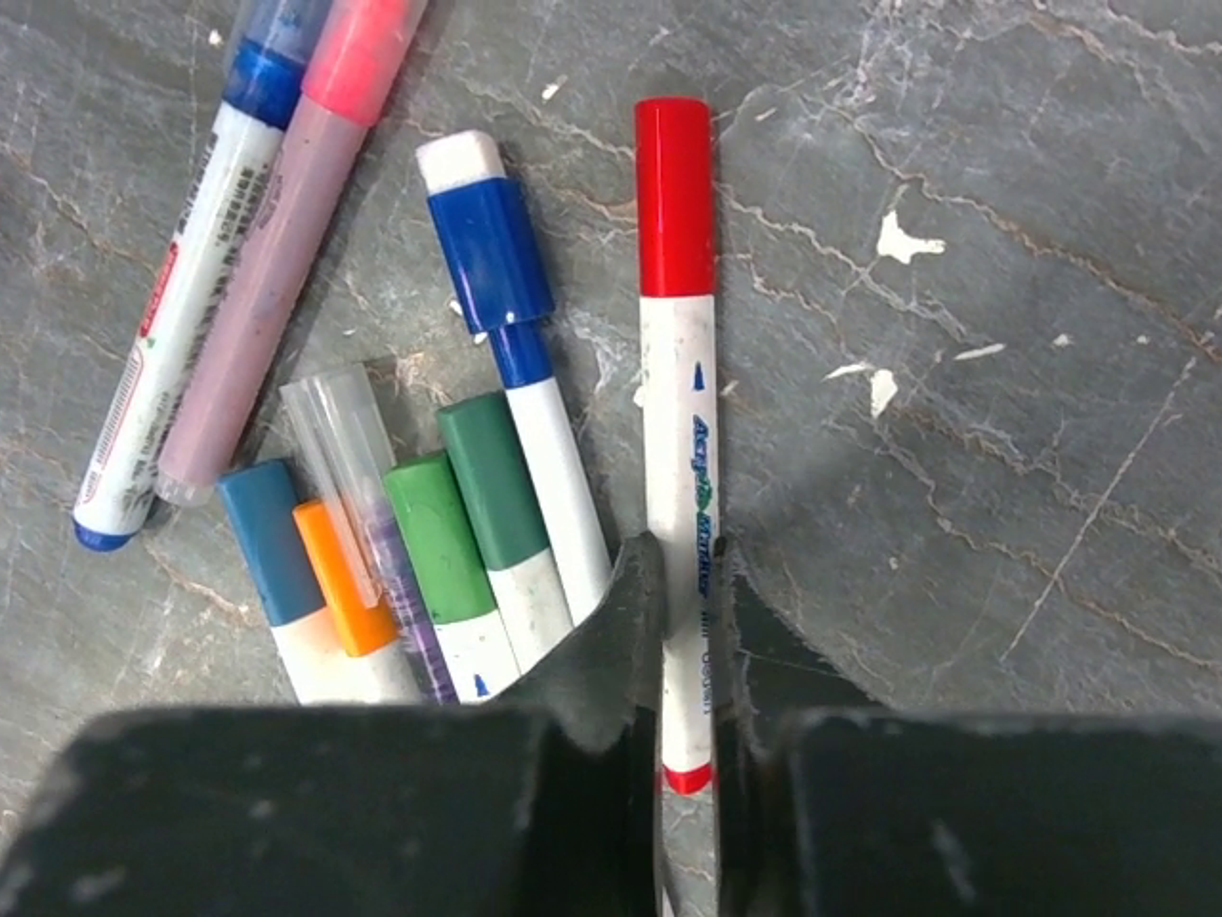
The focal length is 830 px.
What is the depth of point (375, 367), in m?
0.154
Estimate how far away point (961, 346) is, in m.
0.138
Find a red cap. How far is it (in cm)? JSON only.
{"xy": [673, 119], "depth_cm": 12.8}
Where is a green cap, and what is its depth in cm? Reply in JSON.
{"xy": [421, 486], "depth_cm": 14.7}
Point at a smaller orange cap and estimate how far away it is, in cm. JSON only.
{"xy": [363, 621], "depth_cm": 15.8}
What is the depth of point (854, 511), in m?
0.148
